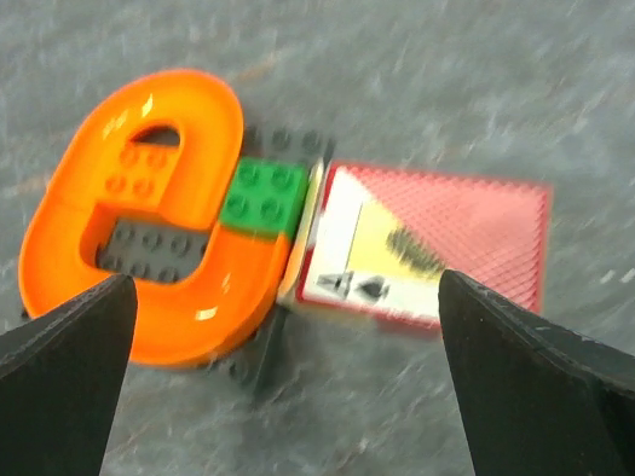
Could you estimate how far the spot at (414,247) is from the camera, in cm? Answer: About 20.7cm.
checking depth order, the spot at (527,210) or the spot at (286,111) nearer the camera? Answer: The spot at (527,210).
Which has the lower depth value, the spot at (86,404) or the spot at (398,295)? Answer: The spot at (86,404).
